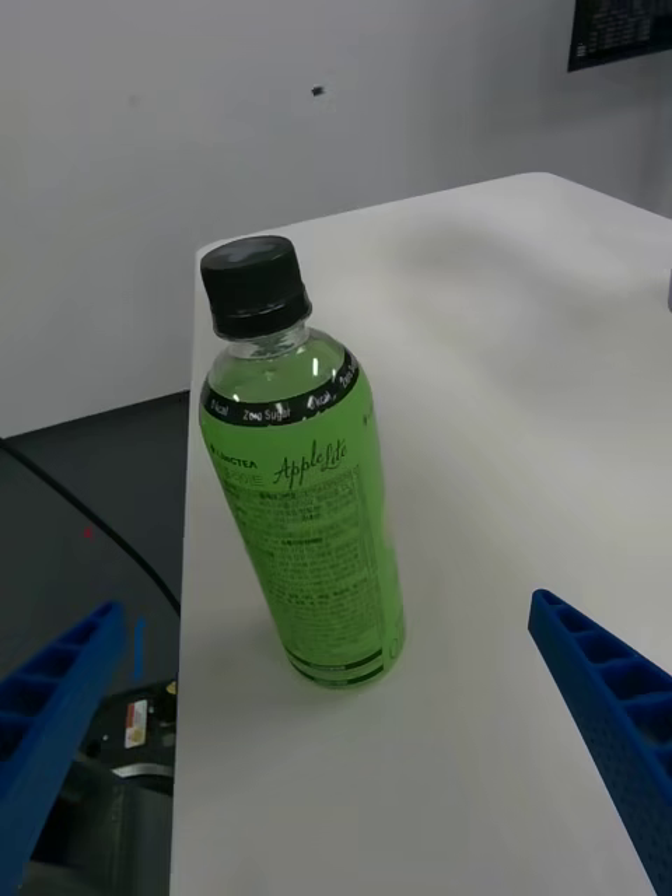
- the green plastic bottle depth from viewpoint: 6.7 inches.
